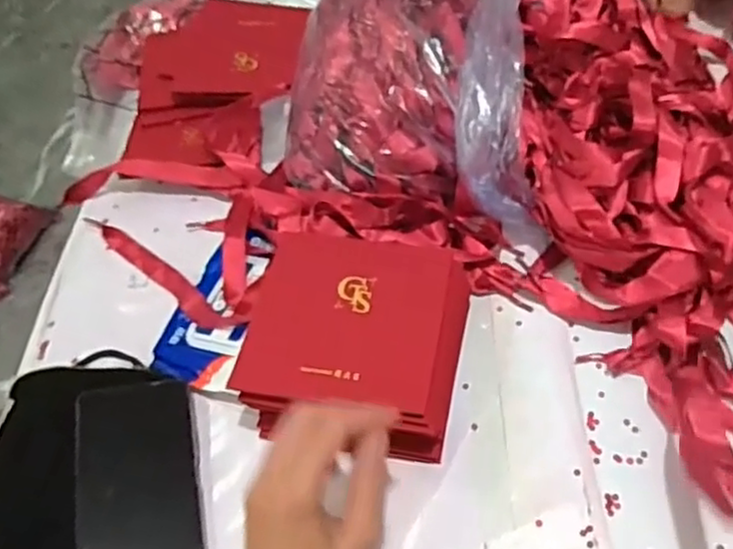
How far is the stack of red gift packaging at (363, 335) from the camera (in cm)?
52.6
